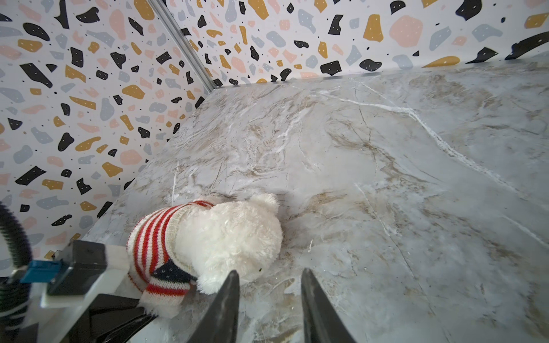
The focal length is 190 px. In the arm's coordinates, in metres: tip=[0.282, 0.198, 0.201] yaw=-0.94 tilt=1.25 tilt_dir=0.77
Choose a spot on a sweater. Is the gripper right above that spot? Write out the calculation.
Sweater: at (163, 276)
Going straight down, the gripper lands at: (332, 326)
Offset right in the picture ≈ -0.192 m
Offset up in the picture ≈ 0.050 m
Picture right, in the arm's axes = (cos(yaw), sin(yaw)) = (cos(-0.94), sin(-0.94)) = (0.590, -0.808)
Picture up, in the arm's axes = (-sin(yaw), cos(yaw)) = (0.808, 0.590)
Move = offset right × picture right + offset up × picture up = -0.192 × (0.590, -0.808) + 0.050 × (0.808, 0.590) = (-0.073, 0.185) m
Target = tip + move = (0.282, 0.198) + (-0.073, 0.185) = (0.209, 0.383) m
Distance to move = √((-0.073)² + 0.185²) = 0.199 m
Lined up (within 0.02 m)? 0.199 ≥ 0.02, so no
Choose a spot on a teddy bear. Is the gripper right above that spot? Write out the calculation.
Teddy bear: at (199, 239)
Going straight down, the gripper lands at: (332, 326)
Offset right in the picture ≈ -0.125 m
Offset up in the picture ≈ 0.074 m
Picture right, in the arm's axes = (cos(yaw), sin(yaw)) = (cos(-0.94), sin(-0.94)) = (0.590, -0.808)
Picture up, in the arm's axes = (-sin(yaw), cos(yaw)) = (0.808, 0.590)
Move = offset right × picture right + offset up × picture up = -0.125 × (0.590, -0.808) + 0.074 × (0.808, 0.590) = (-0.014, 0.145) m
Target = tip + move = (0.282, 0.198) + (-0.014, 0.145) = (0.268, 0.343) m
Distance to move = √((-0.014)² + 0.145²) = 0.146 m
Lined up (within 0.02 m)? 0.146 ≥ 0.02, so no
